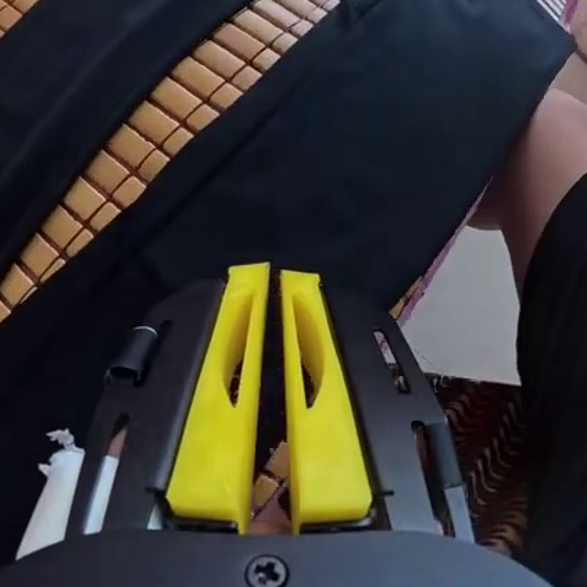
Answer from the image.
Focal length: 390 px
Q: What's the range from the camera to the surface at 361,183? A rough figure will do. Say it as you would aloud.
A: twenty-eight centimetres
Q: What depth does the camera see the surface at 455,160 at? A rough figure will do. Say it as you would aloud.
A: thirty centimetres
Q: Work out how far the surface at 397,497 is from the surface at 559,260. A rough figure will do. Say it as you would aloud.
A: thirty-two centimetres
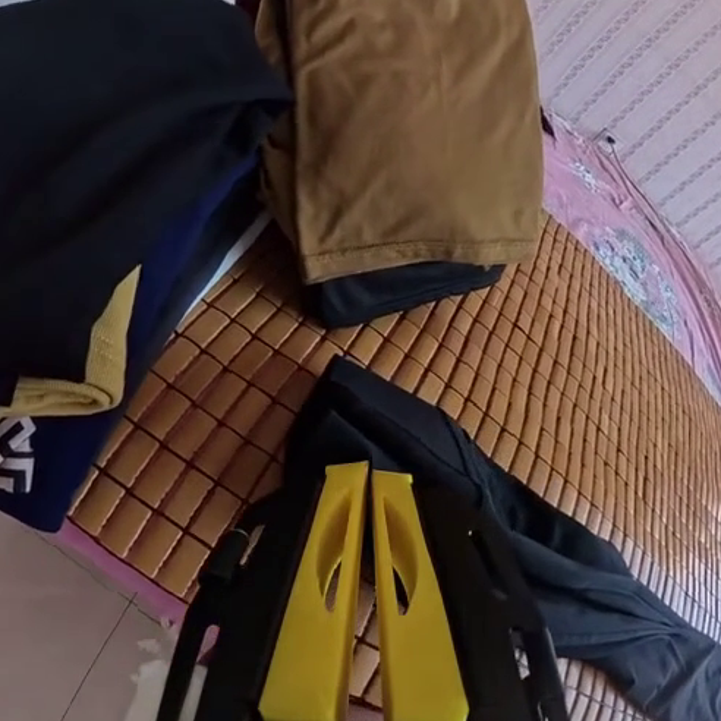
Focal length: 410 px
Q: What's the range from the camera to the surface at 173,208? A rough figure will do. Say it as you would aloud.
A: nineteen centimetres
Q: What depth does the camera see the surface at 550,222 at? A rough figure will do. Say it as you would aloud.
A: seventy-nine centimetres
Q: Work out how far the surface at 550,222 is from the surface at 173,484. A rough figure will do. Say it as you would aloud.
A: eighty-three centimetres
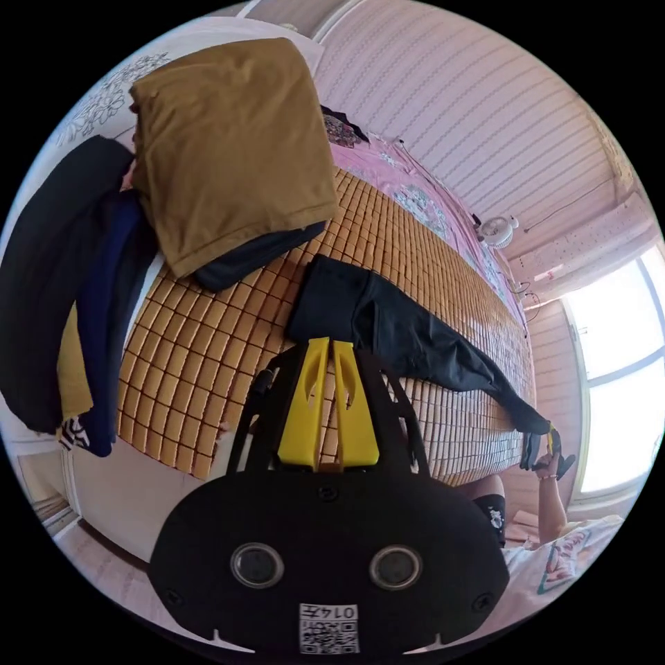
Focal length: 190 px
Q: What's the range from the camera to the surface at 437,352? A rough figure will do. Say it as you would aloud.
A: forty-three centimetres
Q: What depth does the camera see the surface at 464,197 at? A rough figure will do. Say it as you would aloud.
A: one hundred thirty-one centimetres
Q: Work out how far the surface at 225,393 is from the surface at 458,202. A rough figure will do. Say it as you would aloud.
A: one hundred ninety centimetres
